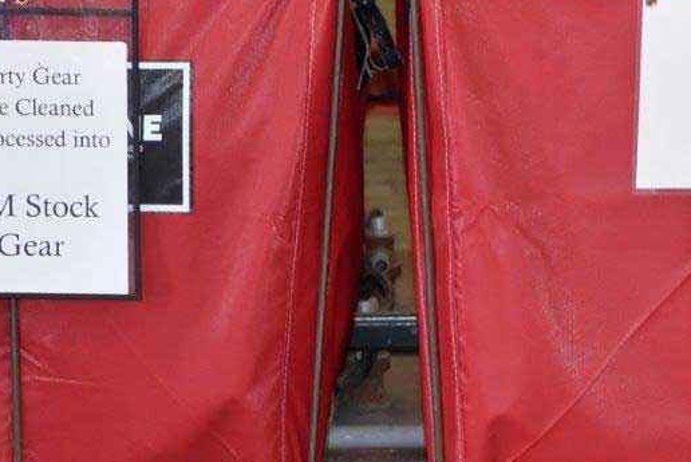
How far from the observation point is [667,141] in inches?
112

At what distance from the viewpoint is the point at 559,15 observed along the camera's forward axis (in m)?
2.83

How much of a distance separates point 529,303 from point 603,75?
1.07 ft

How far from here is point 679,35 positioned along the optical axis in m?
2.82

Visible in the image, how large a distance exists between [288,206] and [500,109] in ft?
1.04

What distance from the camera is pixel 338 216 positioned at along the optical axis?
10.5 feet

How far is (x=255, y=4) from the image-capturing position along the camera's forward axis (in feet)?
9.38

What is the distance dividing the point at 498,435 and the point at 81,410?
577 millimetres

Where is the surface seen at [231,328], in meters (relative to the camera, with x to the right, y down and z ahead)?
(-0.16, 0.13, 2.97)

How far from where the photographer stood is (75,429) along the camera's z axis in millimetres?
3023

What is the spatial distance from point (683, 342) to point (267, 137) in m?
0.63

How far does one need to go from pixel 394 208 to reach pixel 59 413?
90.6 inches

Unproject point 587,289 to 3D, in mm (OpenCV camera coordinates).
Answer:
(325, 79, 2917)

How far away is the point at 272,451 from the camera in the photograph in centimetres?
304

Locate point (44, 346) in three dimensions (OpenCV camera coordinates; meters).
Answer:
(-0.41, 0.16, 2.99)

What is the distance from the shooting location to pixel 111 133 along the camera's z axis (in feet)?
9.49

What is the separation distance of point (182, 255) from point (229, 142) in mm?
170

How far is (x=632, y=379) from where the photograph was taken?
2.95 metres
